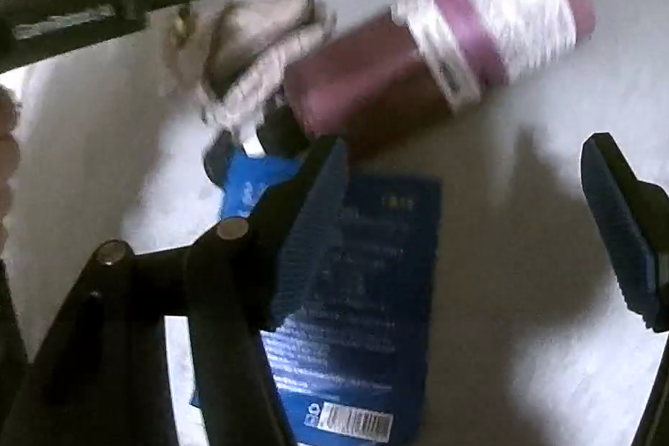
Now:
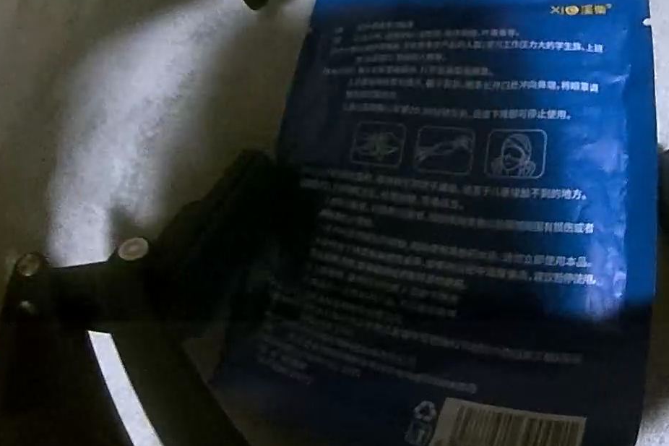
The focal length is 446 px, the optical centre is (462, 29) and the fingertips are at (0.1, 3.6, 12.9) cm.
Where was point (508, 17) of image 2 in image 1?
[351, 200]
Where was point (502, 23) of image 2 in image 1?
[347, 204]
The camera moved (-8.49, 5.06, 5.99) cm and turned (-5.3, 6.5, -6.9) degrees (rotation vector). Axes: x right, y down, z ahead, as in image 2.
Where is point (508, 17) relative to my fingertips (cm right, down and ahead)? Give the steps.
Match in image 1: (351, 200)
Lens distortion: large, but it mostly cancels out here
Corrected for the turn = (351, 200) rotated by (5.3, -6.5, 6.9) degrees = (282, 142)
Parallax in x = 282 - 508 = -226 px
Pixels from centre = 282 - 462 = -180 px
Depth = (focal length * move right - pixels from centre * move ahead) / parallax = (446 * (-8.49) - (-180) * 5.99) / (-226) = (-3786.54 - (-1078.2)) / (-226) = -2708.34 / (-226) = 12.0 cm
Right of the camera = (x - centre x) * depth / focal length = (508 - 462) * 12.0 / 446 = 1.2 cm
Down from the camera = (y - centre y) * depth / focal length = (17 - 29) * 12.0 / 446 = -0.3 cm
Offset = (right, down, depth) - fingertips = (1.2, -0.3, 12.0) - (0.1, 3.6, 12.9) = (1.1, -3.9, -0.9) cm
Would closing now pinch that exact spot? no
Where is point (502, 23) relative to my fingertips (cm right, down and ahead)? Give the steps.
Match in image 1: (347, 204)
Lens distortion: too large to triangulate
Depth ~ 11.1 cm
Right of the camera = (x - centre x) * depth / focal length = (502 - 462) * 11.1 / 446 = 1.0 cm
Down from the camera = (y - centre y) * depth / focal length = (23 - 29) * 11.1 / 446 = -0.1 cm
Offset = (right, down, depth) - fingertips = (1.0, -0.1, 11.1) - (0.1, 3.6, 12.9) = (0.9, -3.7, -1.8) cm
Would closing now pinch that exact spot? no
